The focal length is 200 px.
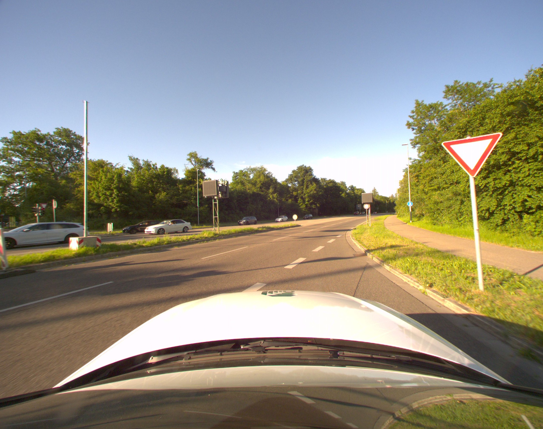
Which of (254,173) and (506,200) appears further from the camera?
(254,173)

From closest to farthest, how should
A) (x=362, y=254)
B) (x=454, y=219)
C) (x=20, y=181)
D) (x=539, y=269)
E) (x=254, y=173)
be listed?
1. (x=539, y=269)
2. (x=362, y=254)
3. (x=454, y=219)
4. (x=20, y=181)
5. (x=254, y=173)

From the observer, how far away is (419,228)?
645 inches

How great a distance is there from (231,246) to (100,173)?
3056 cm

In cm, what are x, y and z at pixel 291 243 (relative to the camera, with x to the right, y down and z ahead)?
(87, 157, 1076)

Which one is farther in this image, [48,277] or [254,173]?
[254,173]

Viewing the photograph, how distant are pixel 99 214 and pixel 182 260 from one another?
34.4m

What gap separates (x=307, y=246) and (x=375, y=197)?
16434 millimetres

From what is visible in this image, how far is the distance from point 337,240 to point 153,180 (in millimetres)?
40632

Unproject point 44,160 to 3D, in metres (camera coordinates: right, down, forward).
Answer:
(-41.54, -9.43, 36.49)

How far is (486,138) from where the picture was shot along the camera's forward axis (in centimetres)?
370

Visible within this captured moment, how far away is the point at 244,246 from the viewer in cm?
1006

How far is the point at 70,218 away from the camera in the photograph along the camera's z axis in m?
29.1

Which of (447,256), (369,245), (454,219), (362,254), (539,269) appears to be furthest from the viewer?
(454,219)

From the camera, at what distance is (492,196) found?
10612 mm

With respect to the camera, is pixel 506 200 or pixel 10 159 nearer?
pixel 506 200

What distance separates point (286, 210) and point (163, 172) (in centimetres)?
3784

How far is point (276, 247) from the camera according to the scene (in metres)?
9.59

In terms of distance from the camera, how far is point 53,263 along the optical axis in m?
6.45

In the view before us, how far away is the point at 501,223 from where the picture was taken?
10.3m

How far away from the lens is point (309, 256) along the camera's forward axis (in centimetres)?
750

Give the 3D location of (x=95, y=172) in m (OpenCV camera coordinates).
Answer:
(-29.10, -6.50, 32.85)

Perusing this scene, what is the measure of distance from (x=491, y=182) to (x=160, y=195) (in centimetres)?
4534
